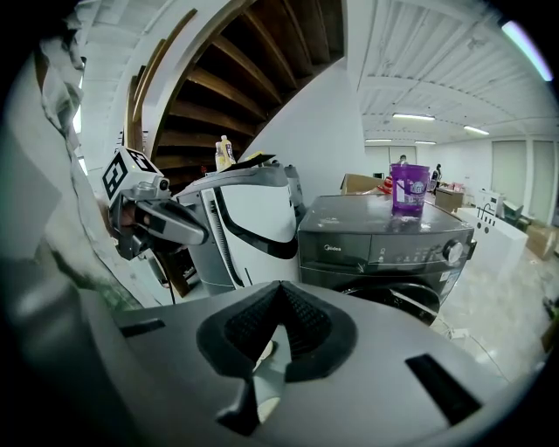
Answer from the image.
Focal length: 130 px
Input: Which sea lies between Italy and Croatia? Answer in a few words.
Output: The Adriatic Sea
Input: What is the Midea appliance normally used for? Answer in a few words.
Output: Washing clothes
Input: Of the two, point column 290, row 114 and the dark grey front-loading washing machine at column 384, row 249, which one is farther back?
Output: point column 290, row 114
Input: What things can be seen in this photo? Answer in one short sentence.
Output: There is a wooden staircase, a dark grey washing machine, a purple bucket, a bottle, cardboard boxes and a black-tipped gripper.
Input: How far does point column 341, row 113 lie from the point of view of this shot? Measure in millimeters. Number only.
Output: 1335
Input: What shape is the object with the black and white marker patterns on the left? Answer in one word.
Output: Cube
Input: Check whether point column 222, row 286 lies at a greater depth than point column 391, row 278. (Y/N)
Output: Y.
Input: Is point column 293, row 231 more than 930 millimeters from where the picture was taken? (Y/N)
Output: N.
